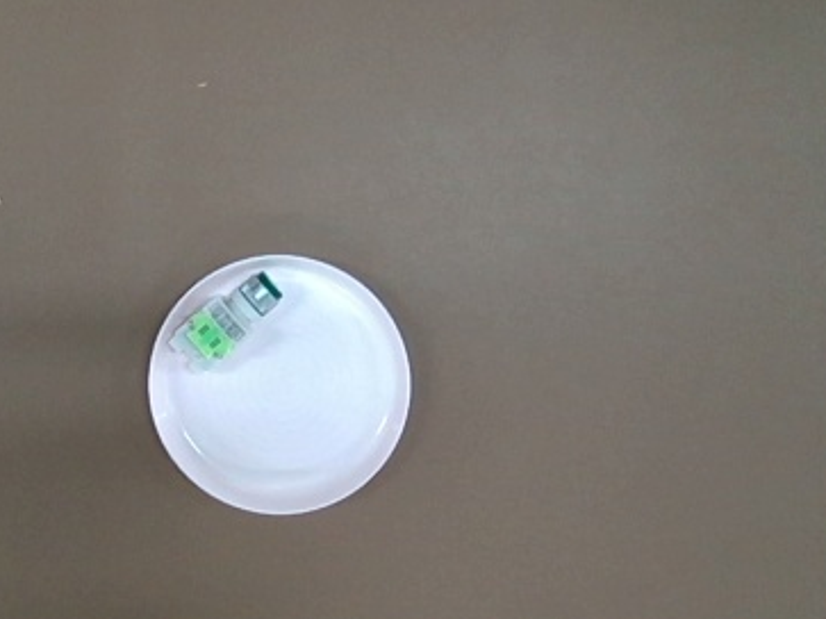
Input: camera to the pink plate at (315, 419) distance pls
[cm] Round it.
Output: Around 64 centimetres
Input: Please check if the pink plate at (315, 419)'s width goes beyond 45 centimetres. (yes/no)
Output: No
